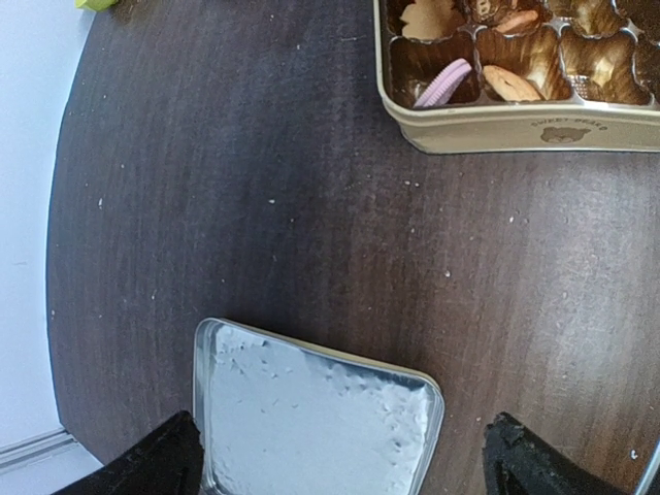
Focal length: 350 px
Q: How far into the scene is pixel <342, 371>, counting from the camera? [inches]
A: 8.4in from the camera.
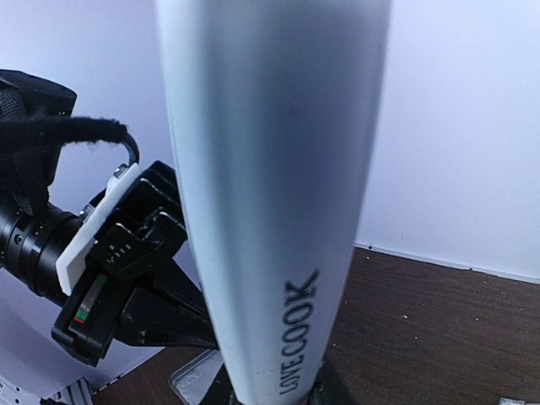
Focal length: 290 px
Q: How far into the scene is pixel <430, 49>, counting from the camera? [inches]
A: 17.0in from the camera.
